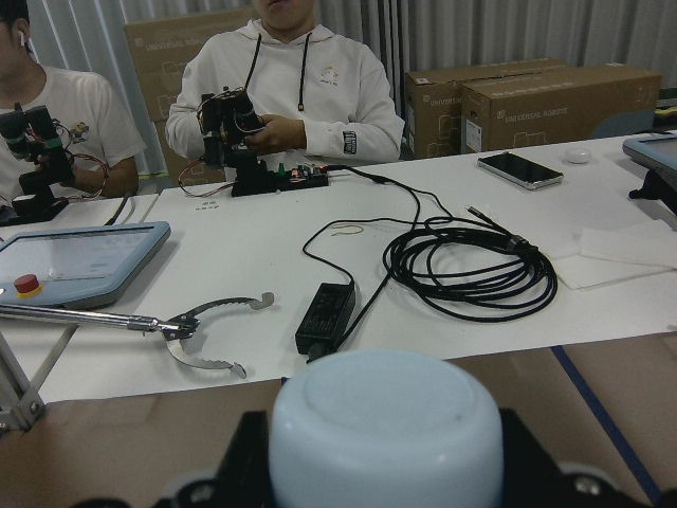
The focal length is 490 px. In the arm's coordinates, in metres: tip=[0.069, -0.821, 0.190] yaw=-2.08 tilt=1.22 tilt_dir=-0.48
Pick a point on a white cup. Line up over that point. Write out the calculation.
White cup: pixel (394, 429)
Where the gripper would land: (376, 431)
Gap right in the image ≈ 0.004 m
Gap up in the image ≈ -0.028 m
Image right, in the arm's axes = (cos(yaw), sin(yaw)) = (cos(-2.08), sin(-2.08)) = (-0.487, -0.873)
Image up, in the arm's axes = (-sin(yaw), cos(yaw)) = (0.873, -0.487)
Move = gap right × image right + gap up × image up = 0.004 × (-0.487, -0.873) + (-0.028) × (0.873, -0.487) = (-0.026, 0.010) m
Target = tip + move = (0.069, -0.821) + (-0.026, 0.010) = (0.043, -0.811) m
Length of the move = √((-0.026)² + 0.010²) = 0.028 m
Lined up before the move (within 0.02 m)? 0.028 ≥ 0.02, so no
